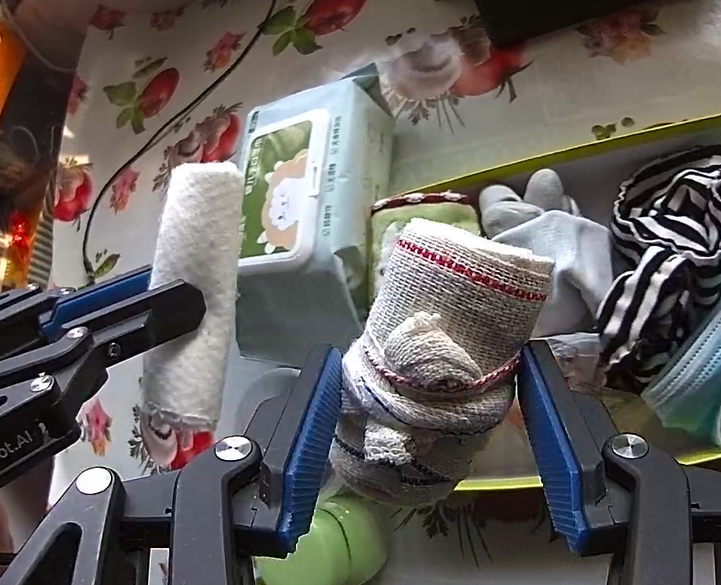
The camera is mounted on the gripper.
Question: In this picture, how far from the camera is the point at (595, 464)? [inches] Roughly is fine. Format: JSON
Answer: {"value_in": 3}

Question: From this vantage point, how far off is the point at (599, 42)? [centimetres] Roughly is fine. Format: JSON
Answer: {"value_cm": 25}

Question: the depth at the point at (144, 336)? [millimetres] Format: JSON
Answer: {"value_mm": 151}

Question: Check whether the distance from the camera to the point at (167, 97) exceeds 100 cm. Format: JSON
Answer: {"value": false}

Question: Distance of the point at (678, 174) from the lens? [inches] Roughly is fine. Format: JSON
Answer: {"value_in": 7}

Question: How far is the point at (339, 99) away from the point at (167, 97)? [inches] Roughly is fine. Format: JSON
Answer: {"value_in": 13}

